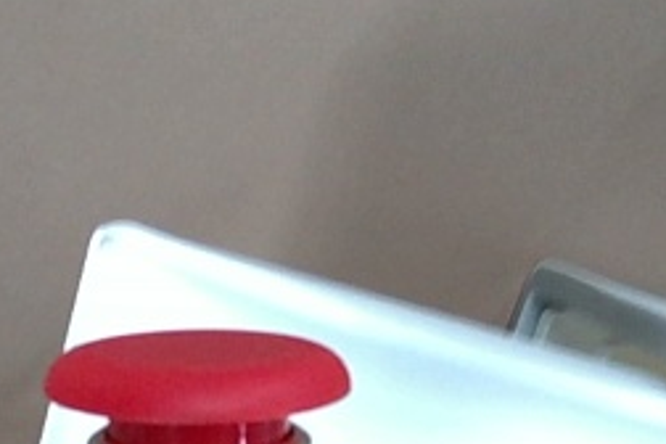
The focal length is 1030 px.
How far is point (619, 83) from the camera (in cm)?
40.9
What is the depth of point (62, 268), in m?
0.427
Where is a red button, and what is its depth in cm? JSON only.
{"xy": [191, 397], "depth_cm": 13.3}
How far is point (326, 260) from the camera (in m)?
0.427
